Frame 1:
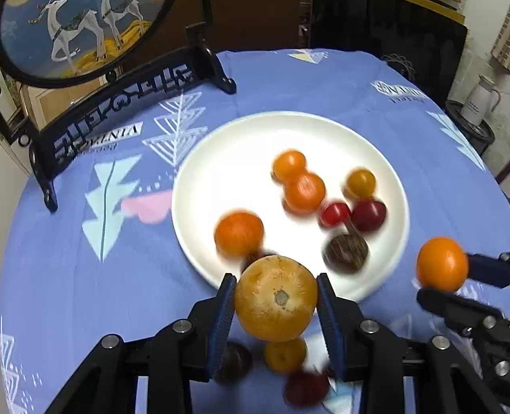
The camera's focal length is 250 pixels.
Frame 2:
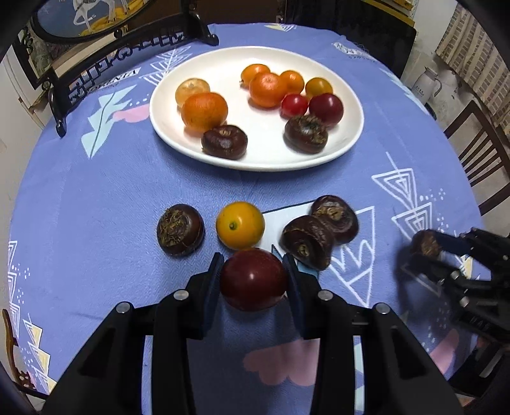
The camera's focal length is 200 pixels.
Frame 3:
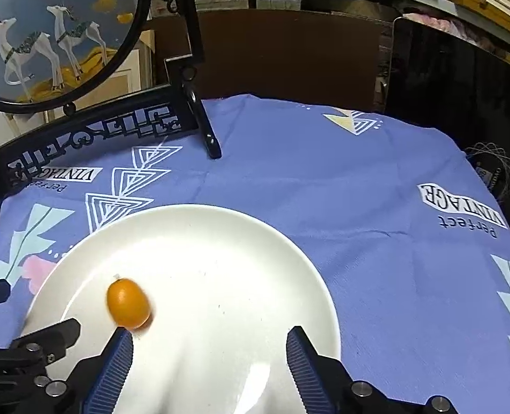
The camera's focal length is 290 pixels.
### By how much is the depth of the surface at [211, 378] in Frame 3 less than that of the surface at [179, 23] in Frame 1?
62.1 centimetres.

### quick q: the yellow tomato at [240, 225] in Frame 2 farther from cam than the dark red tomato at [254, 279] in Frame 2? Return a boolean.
True

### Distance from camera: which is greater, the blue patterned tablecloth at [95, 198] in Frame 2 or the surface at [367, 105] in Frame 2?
The surface at [367, 105] in Frame 2.

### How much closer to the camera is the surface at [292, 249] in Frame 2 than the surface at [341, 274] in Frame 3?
11.5 centimetres.

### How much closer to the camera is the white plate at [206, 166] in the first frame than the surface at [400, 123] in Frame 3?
20.0 centimetres.

